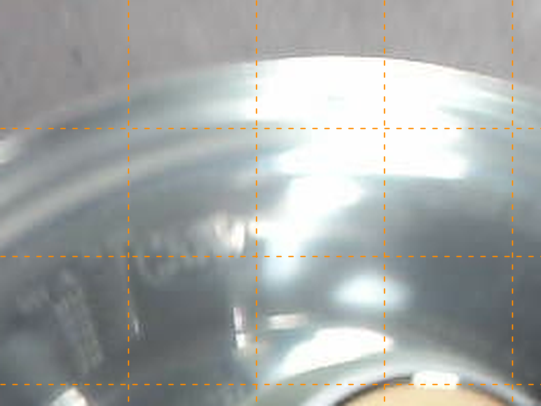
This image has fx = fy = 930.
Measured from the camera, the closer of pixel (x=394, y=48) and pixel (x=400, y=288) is pixel (x=400, y=288).
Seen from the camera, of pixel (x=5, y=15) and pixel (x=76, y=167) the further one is pixel (x=5, y=15).
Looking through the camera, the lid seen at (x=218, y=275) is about 22.8 cm away.
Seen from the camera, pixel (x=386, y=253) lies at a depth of 23.1 cm.
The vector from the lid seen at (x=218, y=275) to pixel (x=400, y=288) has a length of 4.7 cm.
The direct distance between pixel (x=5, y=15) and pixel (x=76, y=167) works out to 23.2 cm.
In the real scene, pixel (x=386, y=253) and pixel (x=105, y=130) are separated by 7.3 cm, point to point.
